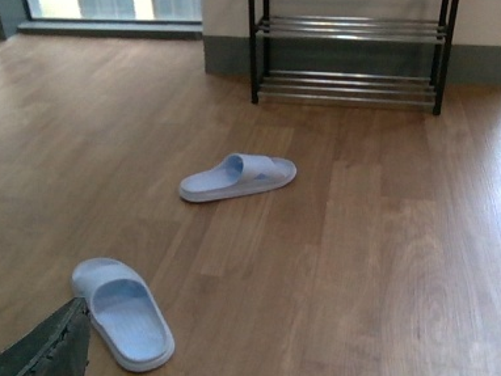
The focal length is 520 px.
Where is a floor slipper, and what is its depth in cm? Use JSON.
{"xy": [125, 313], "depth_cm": 75.9}
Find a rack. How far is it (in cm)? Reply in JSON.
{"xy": [335, 91], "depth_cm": 151.7}
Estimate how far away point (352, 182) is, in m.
1.110
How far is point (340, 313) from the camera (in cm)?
79.5
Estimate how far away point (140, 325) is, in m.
0.743
